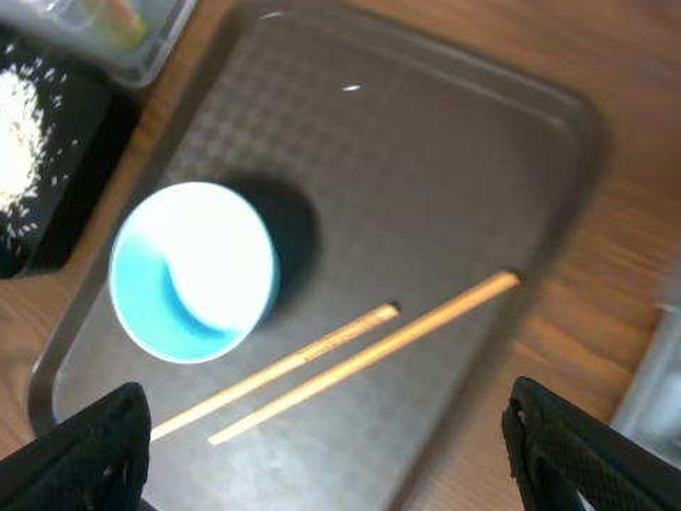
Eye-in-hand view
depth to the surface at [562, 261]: 30.2cm.
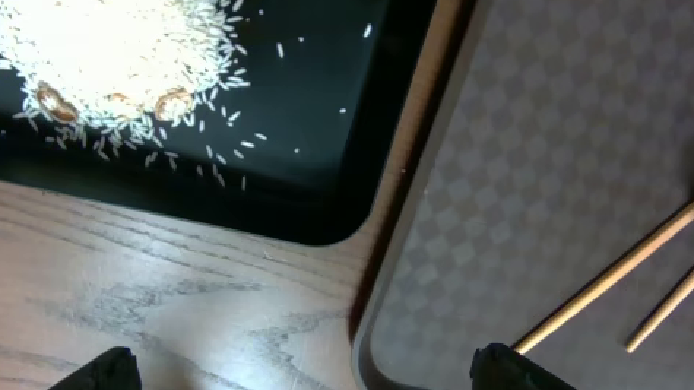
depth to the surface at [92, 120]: 22.0cm.
